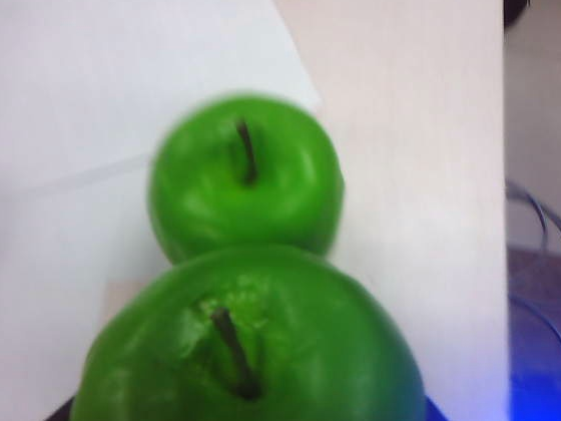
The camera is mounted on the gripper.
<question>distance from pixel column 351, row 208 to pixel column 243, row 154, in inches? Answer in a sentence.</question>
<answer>I'd say 3.4 inches.</answer>
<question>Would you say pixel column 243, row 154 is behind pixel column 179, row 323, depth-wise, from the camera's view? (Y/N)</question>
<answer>Y</answer>
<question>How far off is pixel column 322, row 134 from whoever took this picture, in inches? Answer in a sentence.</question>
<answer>The depth is 6.8 inches.</answer>
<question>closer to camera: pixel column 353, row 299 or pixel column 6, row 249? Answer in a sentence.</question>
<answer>The closer one is pixel column 353, row 299.</answer>
